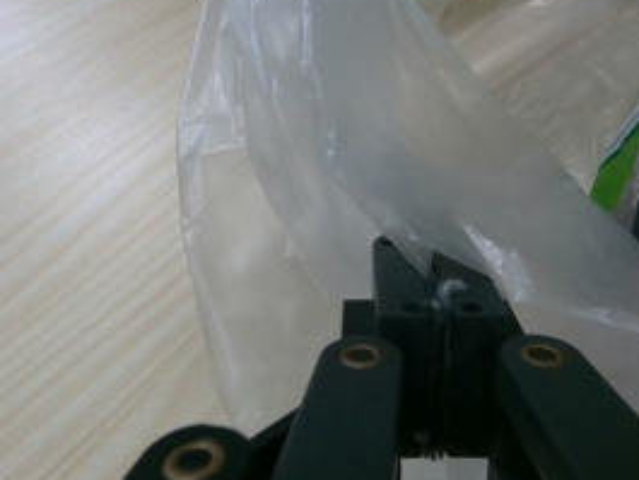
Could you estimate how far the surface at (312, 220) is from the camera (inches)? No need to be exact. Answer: ~7 inches
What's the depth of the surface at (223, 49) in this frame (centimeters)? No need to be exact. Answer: ~26 centimeters
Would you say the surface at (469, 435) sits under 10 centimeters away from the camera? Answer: Yes
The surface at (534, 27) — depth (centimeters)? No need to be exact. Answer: ~23 centimeters
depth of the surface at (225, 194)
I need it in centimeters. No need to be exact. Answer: ~21 centimeters
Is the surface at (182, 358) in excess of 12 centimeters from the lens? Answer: Yes
